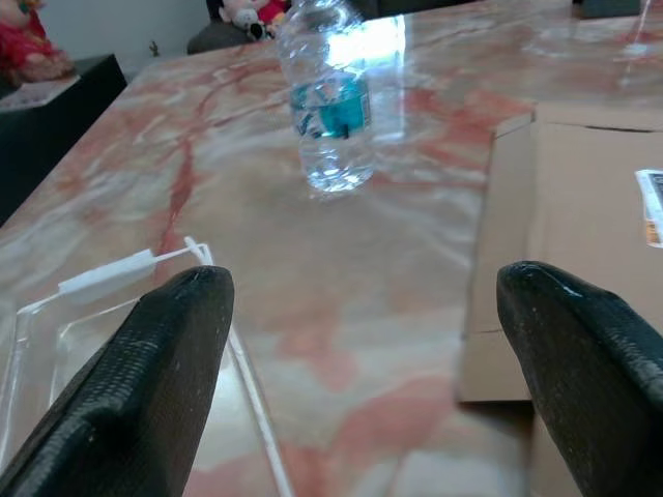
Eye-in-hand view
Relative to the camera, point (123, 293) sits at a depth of 237 millimetres.
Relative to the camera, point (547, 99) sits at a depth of 360 millimetres.
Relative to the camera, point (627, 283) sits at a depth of 177 millimetres.
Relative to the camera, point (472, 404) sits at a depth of 157 millimetres.
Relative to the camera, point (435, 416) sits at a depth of 155 millimetres.
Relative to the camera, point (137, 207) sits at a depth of 320 millimetres.
